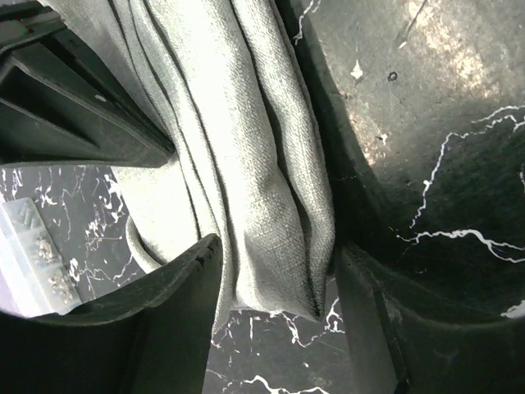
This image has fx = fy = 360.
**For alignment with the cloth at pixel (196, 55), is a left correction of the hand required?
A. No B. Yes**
B

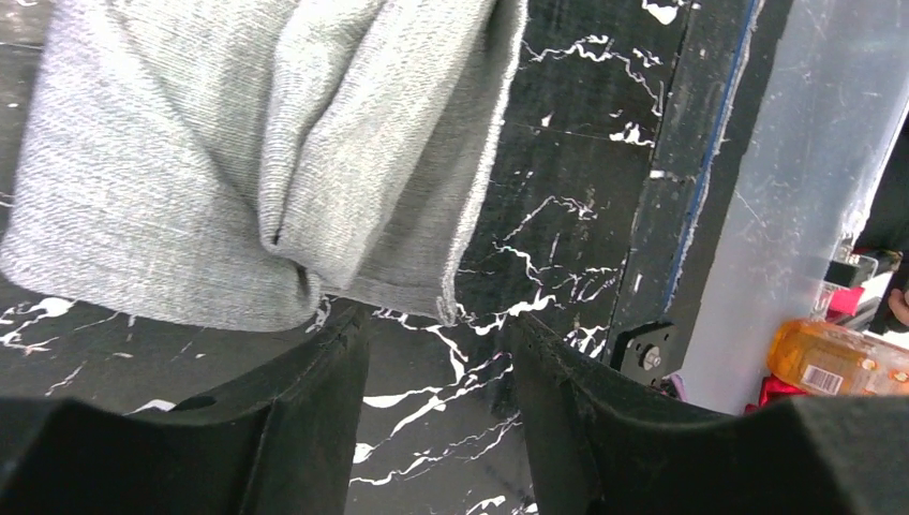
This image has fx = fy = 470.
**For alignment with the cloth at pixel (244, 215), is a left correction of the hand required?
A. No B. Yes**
B

